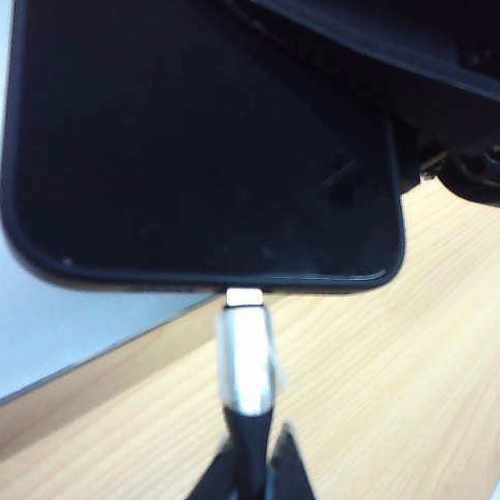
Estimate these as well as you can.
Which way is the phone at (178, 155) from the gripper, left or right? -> left
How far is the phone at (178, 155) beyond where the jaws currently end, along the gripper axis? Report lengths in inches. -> 0.7 in
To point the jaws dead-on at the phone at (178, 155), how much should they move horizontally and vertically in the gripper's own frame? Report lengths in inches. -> 0.6 in left; 2.1 in up
